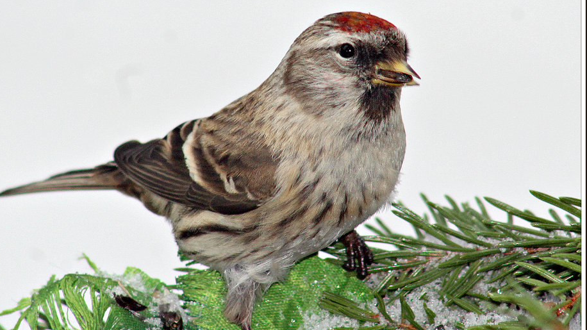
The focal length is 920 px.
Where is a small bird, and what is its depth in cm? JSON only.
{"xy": [277, 163], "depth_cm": 27.5}
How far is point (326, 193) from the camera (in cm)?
26.8
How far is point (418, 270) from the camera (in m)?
0.253
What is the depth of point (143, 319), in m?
0.241
